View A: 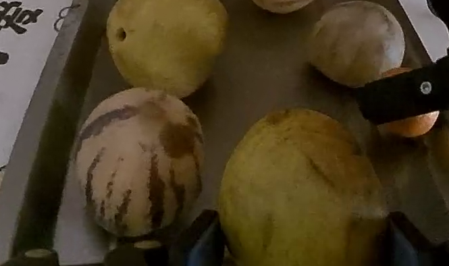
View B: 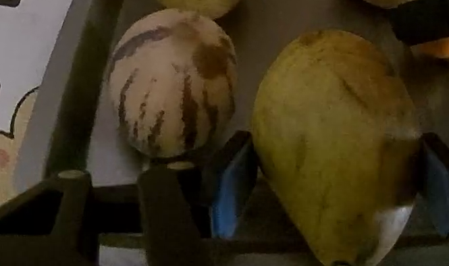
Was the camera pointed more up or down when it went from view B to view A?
Up
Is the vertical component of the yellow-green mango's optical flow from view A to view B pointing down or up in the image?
Up
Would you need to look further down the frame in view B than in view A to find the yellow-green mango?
No
